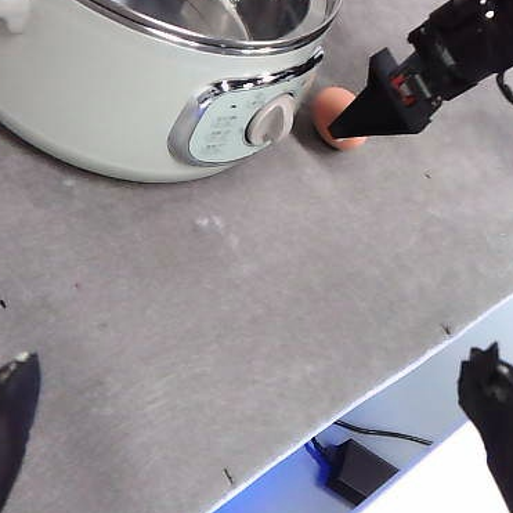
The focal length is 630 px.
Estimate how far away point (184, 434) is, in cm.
35.7
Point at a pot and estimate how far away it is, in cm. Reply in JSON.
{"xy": [143, 44], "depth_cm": 31.9}
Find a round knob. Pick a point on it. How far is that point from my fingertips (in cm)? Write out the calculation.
Where the fingertips would meet: pixel (253, 372), depth ≈ 13.3 cm
Round knob: pixel (268, 126), depth ≈ 39.4 cm
Forward = object depth - fingertip depth = 39.4 - 13.3 = 26.1 cm
Right of the fingertips ≈ 1.0 cm
Down from the fingertips ≈ -10.2 cm
Total distance = sqrt(forward^2 + right^2 + down^2) = sqrt(26.1^2 + 1.0^2 + (-10.2)^2) = 28.0 cm
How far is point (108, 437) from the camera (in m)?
0.339
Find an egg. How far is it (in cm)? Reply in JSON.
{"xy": [331, 100], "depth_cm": 53.0}
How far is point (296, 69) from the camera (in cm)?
37.8
